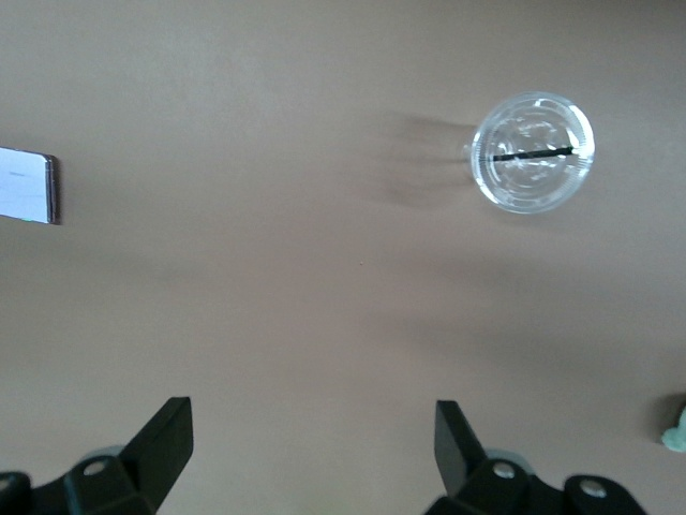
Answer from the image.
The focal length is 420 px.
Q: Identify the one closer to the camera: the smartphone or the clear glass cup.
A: clear glass cup
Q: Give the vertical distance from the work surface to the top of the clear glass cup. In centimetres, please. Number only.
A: 17.3
